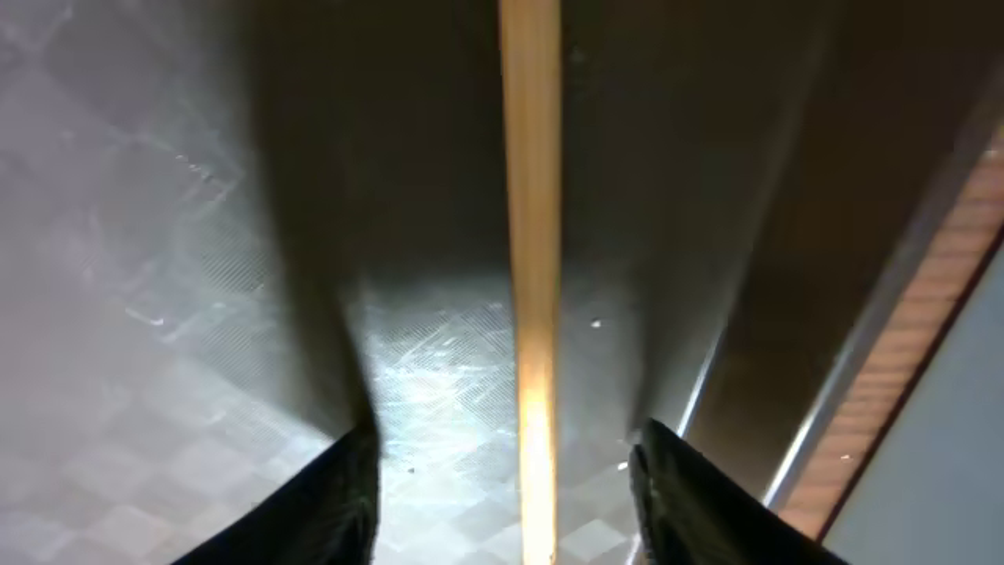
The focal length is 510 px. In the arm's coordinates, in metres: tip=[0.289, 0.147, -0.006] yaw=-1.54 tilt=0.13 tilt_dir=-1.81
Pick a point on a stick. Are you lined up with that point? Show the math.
Stick: at (531, 236)
Going straight down, the gripper lands at: (492, 441)
Gap right in the image ≈ 0.005 m
Gap up in the image ≈ 0.046 m
Image right, in the arm's axes = (cos(yaw), sin(yaw)) = (cos(-1.54), sin(-1.54)) = (0.031, -1.000)
Image up, in the arm's axes = (-sin(yaw), cos(yaw)) = (1.000, 0.031)
Move = gap right · image right + gap up · image up = 0.005 · (0.031, -1.000) + 0.046 · (1.000, 0.031) = (0.046, -0.004) m
New position = tip + move = (0.289, 0.147) + (0.046, -0.004) = (0.335, 0.143) m
Distance to move = √(0.046² + (-0.004)²) = 0.046 m
Lined up (within 0.02 m)? 0.046 ≥ 0.02, so no
